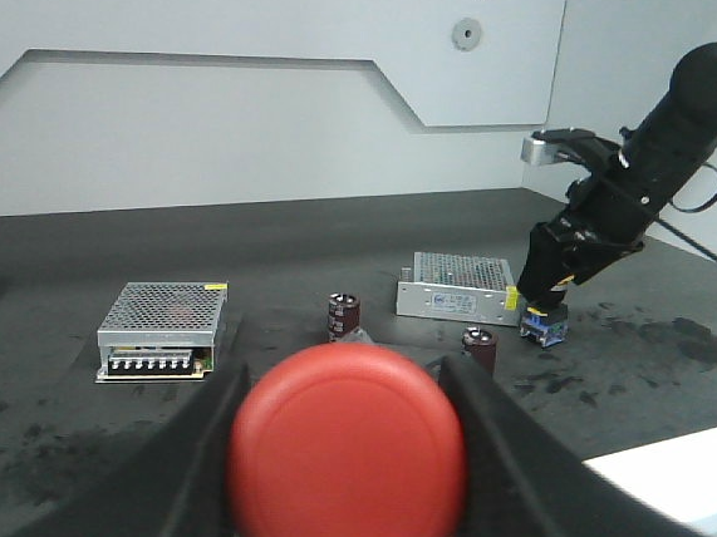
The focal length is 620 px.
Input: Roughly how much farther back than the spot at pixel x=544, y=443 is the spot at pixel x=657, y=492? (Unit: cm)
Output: Relative to the spot at pixel x=544, y=443, the spot at pixel x=657, y=492 is further back by 31.5 cm.
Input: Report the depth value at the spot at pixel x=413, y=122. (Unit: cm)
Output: Relative to the camera, the spot at pixel x=413, y=122 sits at a depth of 110.1 cm.
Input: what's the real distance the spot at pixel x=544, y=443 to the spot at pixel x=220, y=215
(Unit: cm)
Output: The actual distance between the spot at pixel x=544, y=443 and the spot at pixel x=220, y=215 is close to 91.6 cm.
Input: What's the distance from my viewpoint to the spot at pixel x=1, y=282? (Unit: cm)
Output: Looking through the camera, the spot at pixel x=1, y=282 is about 69.2 cm away.
